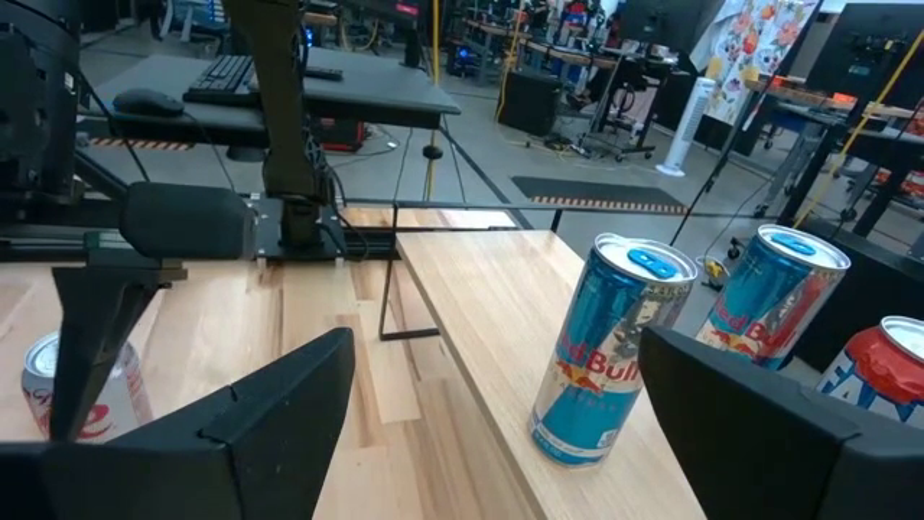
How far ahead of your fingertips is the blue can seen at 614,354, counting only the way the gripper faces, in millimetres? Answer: Approx. 111 millimeters
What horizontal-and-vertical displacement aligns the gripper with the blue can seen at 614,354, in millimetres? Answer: Right by 69 millimeters; down by 71 millimeters
